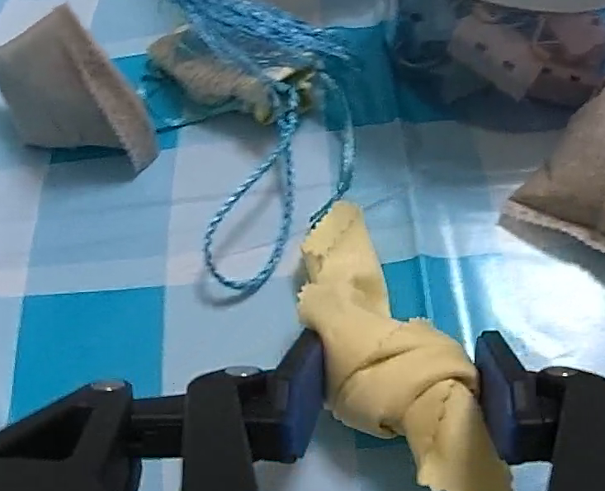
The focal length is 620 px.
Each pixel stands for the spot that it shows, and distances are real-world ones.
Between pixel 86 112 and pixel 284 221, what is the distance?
0.082 metres

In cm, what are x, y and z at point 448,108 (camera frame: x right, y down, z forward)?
(5.3, -5.1, 21.9)

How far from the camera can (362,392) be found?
0.143 metres

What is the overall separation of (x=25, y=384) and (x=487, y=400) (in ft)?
0.482

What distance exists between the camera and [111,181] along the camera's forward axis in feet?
0.737

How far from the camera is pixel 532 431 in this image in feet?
0.318

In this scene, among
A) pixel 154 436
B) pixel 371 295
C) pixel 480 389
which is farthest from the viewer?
pixel 371 295

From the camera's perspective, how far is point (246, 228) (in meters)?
0.207

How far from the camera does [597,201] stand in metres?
0.175

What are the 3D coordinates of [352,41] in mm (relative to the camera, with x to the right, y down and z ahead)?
(19, -84, 245)

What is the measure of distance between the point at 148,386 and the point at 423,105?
140 mm

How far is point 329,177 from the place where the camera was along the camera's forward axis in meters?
0.213

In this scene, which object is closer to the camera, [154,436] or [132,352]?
[154,436]

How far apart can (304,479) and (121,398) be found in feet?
0.272

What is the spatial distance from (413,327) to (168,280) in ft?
0.292

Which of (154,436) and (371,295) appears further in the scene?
(371,295)

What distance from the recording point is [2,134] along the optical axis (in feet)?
0.799

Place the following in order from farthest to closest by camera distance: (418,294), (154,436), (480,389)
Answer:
(418,294) > (480,389) > (154,436)

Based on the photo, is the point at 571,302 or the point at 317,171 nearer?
the point at 571,302

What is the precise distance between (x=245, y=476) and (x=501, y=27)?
0.157 m

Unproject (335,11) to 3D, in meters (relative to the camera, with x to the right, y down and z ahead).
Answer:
(0.013, -0.102, 0.256)

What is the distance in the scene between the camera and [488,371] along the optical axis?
12.6cm

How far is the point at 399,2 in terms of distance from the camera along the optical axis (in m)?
0.201
